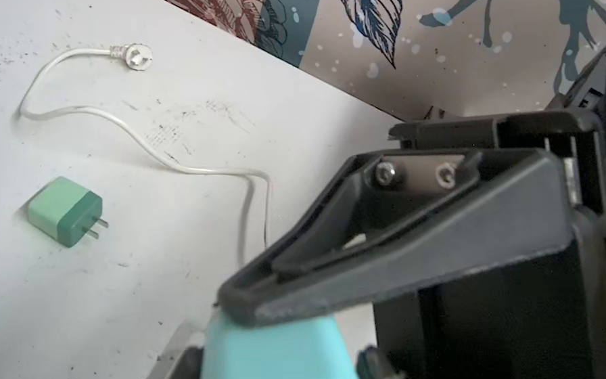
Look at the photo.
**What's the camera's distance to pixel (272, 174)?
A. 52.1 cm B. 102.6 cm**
A. 52.1 cm

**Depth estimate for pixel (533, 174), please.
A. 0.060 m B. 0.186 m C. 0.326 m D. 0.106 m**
D. 0.106 m

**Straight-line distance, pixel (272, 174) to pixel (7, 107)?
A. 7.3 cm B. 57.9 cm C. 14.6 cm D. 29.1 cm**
D. 29.1 cm

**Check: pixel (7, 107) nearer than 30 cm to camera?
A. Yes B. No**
B. No

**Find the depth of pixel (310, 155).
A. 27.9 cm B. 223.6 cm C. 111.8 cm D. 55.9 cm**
D. 55.9 cm

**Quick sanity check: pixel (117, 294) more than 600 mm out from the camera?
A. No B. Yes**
A. No

